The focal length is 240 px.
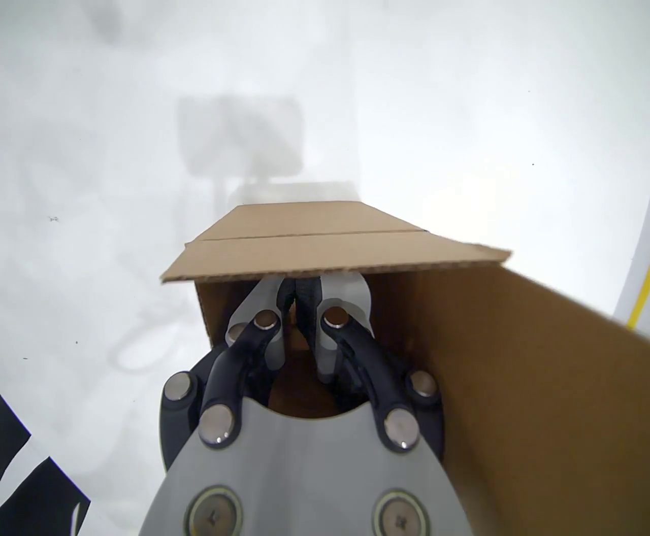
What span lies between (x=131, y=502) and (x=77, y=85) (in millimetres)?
424

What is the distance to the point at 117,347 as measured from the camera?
193 mm

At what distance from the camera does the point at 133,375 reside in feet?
0.669

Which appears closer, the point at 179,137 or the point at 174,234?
the point at 179,137

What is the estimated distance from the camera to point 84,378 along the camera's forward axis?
20.1cm

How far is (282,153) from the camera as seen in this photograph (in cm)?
15.2

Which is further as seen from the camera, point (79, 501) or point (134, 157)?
point (79, 501)

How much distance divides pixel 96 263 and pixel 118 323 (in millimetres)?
50

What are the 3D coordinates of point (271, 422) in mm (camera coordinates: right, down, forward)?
(-10, 40, 61)

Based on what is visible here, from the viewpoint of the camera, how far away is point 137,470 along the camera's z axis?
0.820 feet

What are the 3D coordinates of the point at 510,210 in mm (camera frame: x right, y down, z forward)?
(153, -41, 177)

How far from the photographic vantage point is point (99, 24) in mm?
118

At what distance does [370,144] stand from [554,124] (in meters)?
0.139

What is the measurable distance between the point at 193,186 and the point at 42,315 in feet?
0.519

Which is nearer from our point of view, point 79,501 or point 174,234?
point 174,234

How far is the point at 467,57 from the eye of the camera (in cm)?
13.9

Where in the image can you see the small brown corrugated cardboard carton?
(508, 366)

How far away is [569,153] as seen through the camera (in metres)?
0.163
